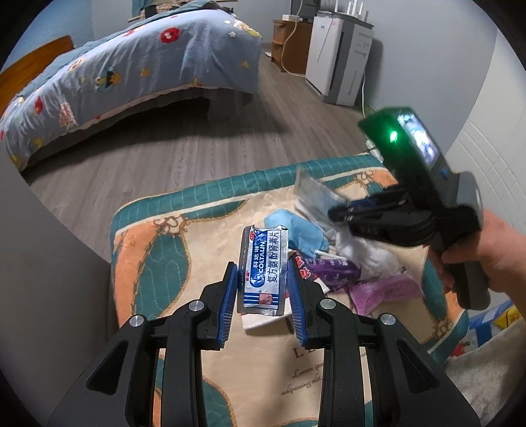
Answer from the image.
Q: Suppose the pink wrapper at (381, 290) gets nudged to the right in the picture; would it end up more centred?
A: No.
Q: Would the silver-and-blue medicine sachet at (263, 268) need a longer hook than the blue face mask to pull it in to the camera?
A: No.
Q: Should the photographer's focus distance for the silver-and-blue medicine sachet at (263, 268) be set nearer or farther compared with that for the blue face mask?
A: Nearer.
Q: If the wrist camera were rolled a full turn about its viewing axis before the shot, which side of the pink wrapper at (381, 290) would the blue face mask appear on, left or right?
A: Left.
